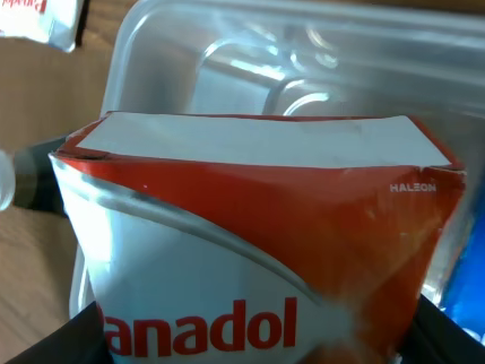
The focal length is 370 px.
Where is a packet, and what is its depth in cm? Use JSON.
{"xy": [259, 222], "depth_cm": 5.7}
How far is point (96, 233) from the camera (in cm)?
5.8
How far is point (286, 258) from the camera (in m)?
0.059
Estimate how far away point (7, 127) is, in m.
0.334
